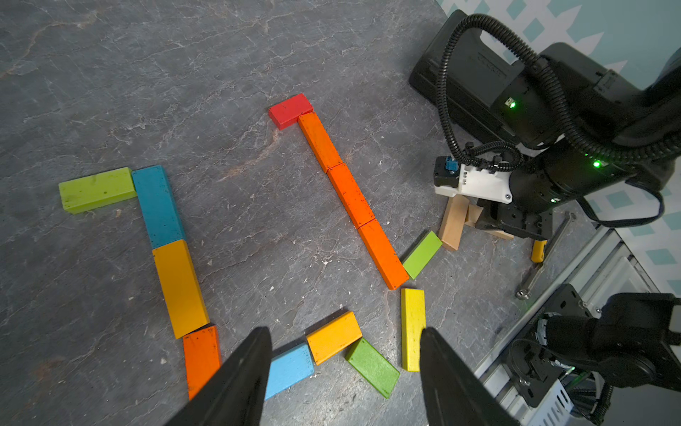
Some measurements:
### So if I just push forward from here, do I pass within 40 mm of the red block at (284,113)? Yes or no?
no

### What move do the gripper fingers need, in their own frame, to reach the pale blue block at (292,367)? Use a full sentence.
The TCP reaches the pale blue block at (292,367) after a tool-frame translation of 54 mm left, 167 mm down and 90 mm forward.

### How much lateral travel brings the tool tip in line with the lime green block at (88,192)? Use a full sentence.
Compared with the fingertips, the lime green block at (88,192) sits off to the side by 268 mm left.

